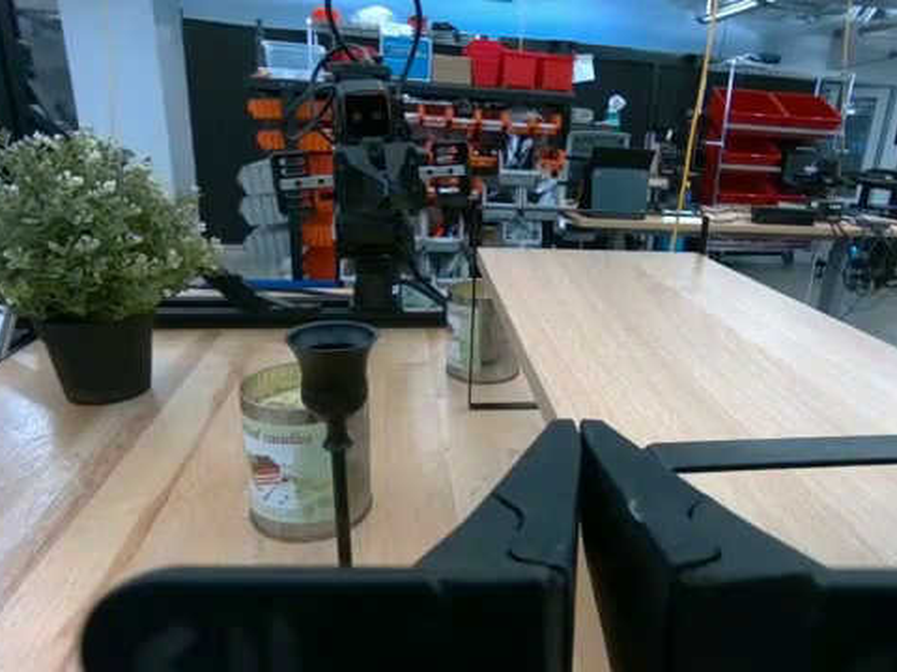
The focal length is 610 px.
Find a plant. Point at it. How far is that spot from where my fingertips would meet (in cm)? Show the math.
Where the fingertips would meet: at (573, 444), depth: about 10.9 cm
Plant: at (83, 243), depth: about 44.1 cm
Ahead = object depth - fingertip depth = 44.1 - 10.9 = 33.2 cm
Right of the fingertips: about -32.8 cm
Down from the fingertips: about -9.1 cm
Total distance = sqrt(ahead^2 + right^2 + down^2) = sqrt(33.2^2 + (-32.8)^2 + (-9.1)^2) = 47.5 cm
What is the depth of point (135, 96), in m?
4.041
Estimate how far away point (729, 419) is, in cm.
22.9
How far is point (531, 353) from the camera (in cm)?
28.3
